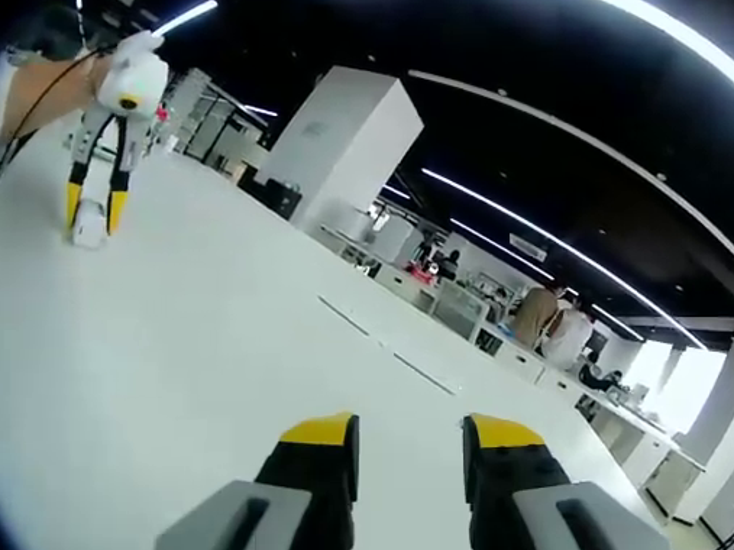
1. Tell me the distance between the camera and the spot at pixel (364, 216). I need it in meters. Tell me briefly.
About 2.94 m.
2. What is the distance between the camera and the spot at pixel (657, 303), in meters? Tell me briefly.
Depth: 3.36 m.
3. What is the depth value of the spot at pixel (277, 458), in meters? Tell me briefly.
Roughly 0.08 m.
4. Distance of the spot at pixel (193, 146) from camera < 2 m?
no
